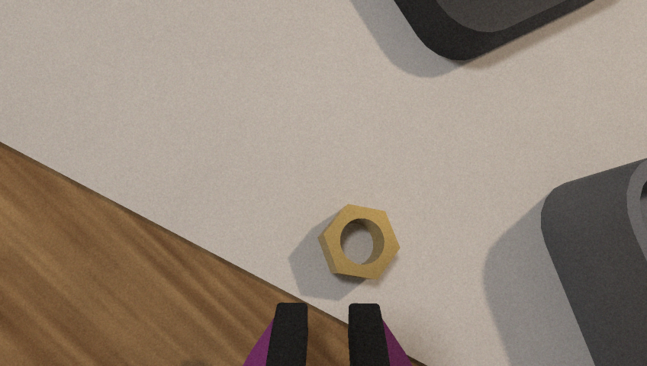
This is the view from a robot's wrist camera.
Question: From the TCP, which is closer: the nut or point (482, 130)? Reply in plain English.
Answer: From the fingertips, the nearer of the nut and point (482, 130) is the nut.

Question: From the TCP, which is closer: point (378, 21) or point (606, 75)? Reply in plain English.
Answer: From the fingertips, the nearer of point (378, 21) and point (606, 75) is point (378, 21).

